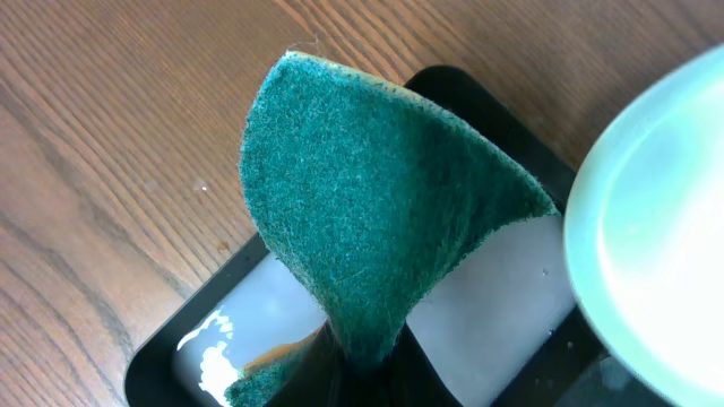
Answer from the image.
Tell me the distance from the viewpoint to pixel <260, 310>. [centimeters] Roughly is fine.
Pixel <260, 310> sits about 24 centimeters away.
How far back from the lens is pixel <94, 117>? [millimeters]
Approximately 249 millimeters.
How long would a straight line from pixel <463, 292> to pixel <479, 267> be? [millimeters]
Estimated: 20 millimeters.
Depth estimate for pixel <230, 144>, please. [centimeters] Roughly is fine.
Roughly 25 centimeters.
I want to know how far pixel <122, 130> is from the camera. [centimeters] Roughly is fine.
It's about 25 centimeters away.
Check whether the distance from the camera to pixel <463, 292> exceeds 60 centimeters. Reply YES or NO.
NO
